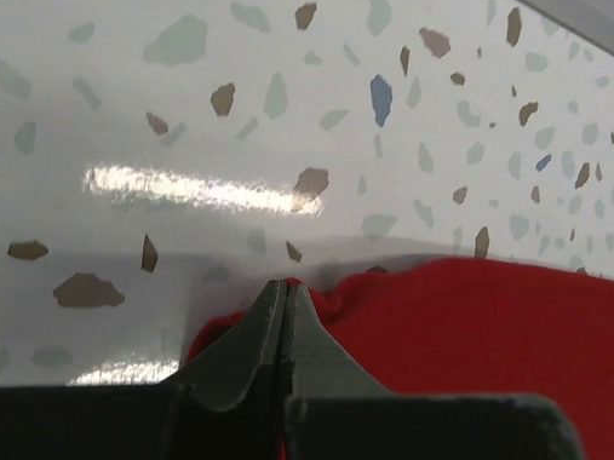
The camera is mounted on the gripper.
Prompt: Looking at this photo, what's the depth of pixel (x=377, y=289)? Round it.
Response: 21 cm

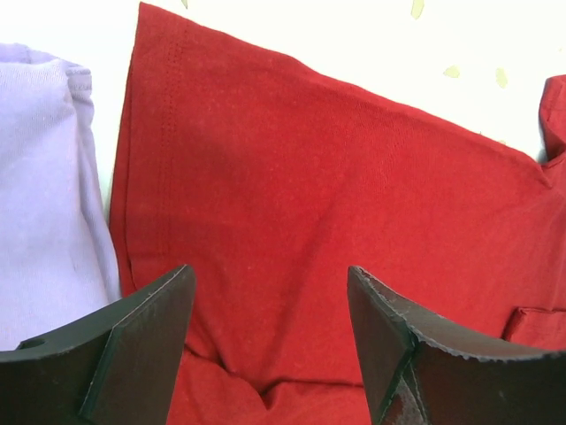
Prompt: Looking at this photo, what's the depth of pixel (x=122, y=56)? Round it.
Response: 18 cm

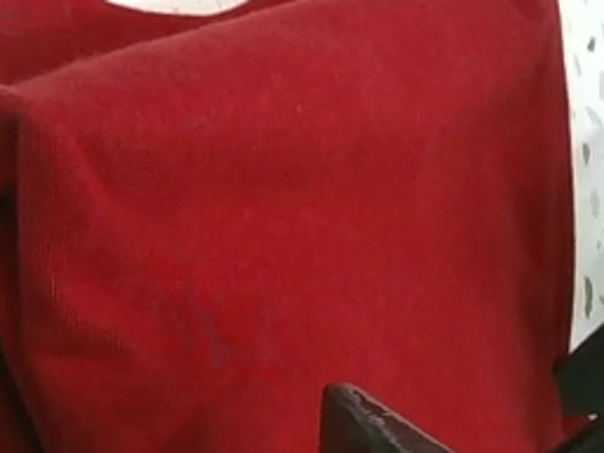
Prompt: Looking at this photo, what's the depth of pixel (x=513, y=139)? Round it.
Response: 31 cm

